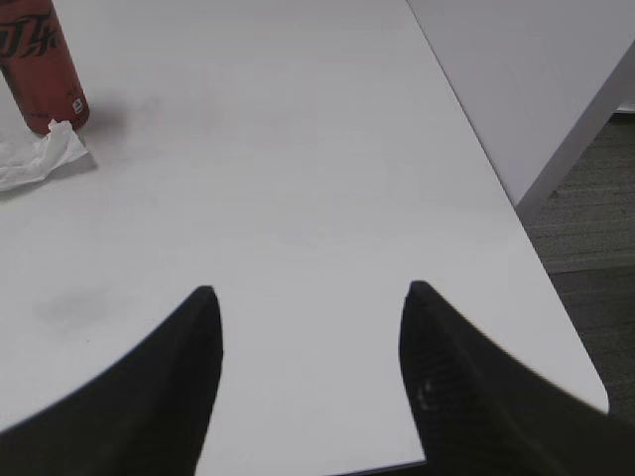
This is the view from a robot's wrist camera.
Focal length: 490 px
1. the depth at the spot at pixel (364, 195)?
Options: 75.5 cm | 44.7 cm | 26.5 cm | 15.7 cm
44.7 cm
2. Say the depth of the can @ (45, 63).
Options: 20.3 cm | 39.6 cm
39.6 cm
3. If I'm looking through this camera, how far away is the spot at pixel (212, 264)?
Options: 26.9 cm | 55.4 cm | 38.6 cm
38.6 cm
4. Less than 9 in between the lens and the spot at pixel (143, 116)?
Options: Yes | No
No
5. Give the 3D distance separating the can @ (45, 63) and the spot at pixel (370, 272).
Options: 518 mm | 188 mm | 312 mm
312 mm
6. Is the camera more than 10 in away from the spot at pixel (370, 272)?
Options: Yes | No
Yes
